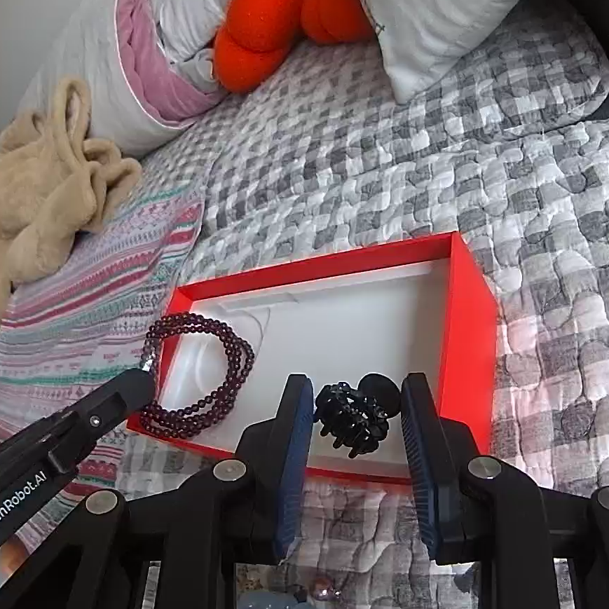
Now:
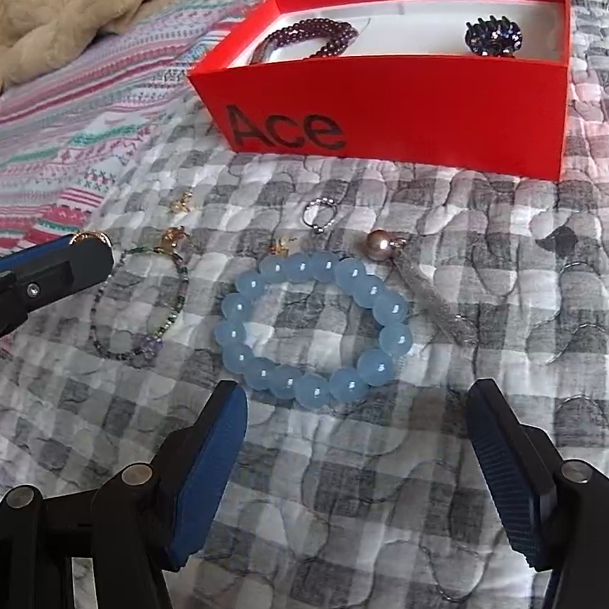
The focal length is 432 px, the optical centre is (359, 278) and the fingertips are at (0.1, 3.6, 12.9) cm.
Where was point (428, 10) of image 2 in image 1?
[320, 296]
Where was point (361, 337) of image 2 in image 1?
out of view
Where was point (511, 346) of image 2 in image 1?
out of view
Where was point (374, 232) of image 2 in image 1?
[317, 575]
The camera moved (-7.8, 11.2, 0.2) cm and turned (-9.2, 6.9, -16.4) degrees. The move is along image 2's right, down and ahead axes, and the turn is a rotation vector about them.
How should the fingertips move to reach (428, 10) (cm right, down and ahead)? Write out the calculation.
Match in image 1: (320, 296)
Lens distortion: too large to triangulate
Depth by eye ≈ 19.9 cm
Right of the camera ≈ 3.7 cm
Down from the camera ≈ -14.5 cm
Offset = (right, down, depth) − fingertips = (3.7, -14.5, 19.9) − (0.1, 3.6, 12.9) = (3.6, -18.1, 7.0) cm
Between the fingers? no
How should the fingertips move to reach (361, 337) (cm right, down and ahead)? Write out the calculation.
Match in image 1: out of view, so can't triangulate
Depth by eye ≈ 15.1 cm
Right of the camera = (x − centre x) × depth / focal length = (361 − 359) × 15.1 / 432 = 0.1 cm
Down from the camera = (y − centre y) × depth / focal length = (337 − 278) × 15.1 / 432 = 2.1 cm
Offset = (right, down, depth) − fingertips = (0.1, 2.1, 15.1) − (0.1, 3.6, 12.9) = (0.0, -1.5, 2.2) cm
Between the fingers? no
